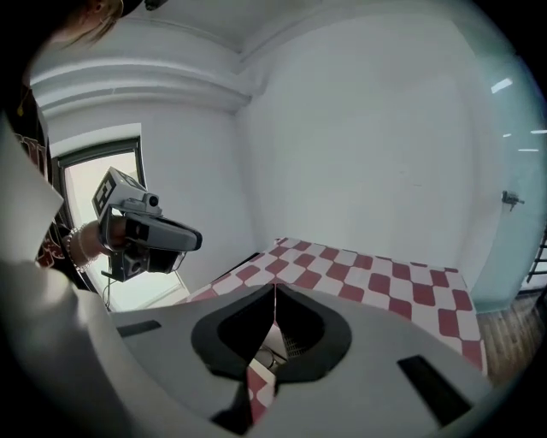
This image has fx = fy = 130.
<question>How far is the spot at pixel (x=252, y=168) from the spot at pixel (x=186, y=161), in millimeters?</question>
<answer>709</answer>
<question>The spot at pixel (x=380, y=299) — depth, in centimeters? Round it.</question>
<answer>25</answer>
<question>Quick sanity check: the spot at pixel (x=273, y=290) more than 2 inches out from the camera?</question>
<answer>Yes.</answer>
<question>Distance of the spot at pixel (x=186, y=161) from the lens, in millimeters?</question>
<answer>1025</answer>
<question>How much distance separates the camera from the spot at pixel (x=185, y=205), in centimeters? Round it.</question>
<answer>106</answer>
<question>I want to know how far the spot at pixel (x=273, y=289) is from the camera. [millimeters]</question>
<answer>102</answer>
